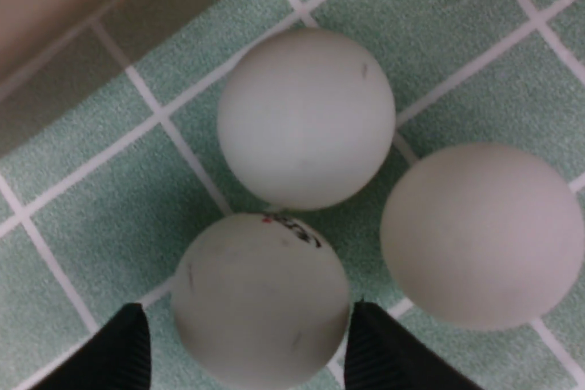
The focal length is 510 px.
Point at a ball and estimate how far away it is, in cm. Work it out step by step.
Position in the image: (306, 118)
Edges: (282, 206), (330, 31)
Span in the image = sqrt((330 - 282)^2 + (206 - 31)^2) = 181 px
Real span: about 4.2 cm
Depth = focal length * real span / span in the image = 510 * 4.2 / 181 = 11.8 cm
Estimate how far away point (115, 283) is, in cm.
14.3
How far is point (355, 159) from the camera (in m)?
0.112
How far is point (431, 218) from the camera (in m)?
0.109
